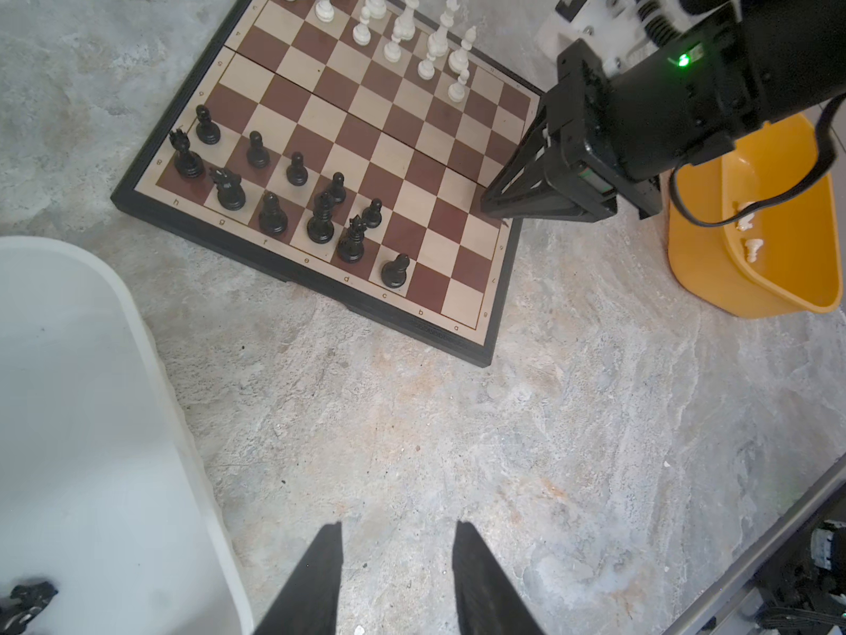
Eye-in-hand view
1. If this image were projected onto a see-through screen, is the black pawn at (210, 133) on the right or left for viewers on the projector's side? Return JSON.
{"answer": "left"}
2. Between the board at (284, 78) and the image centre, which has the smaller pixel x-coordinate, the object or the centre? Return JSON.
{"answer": "the object"}
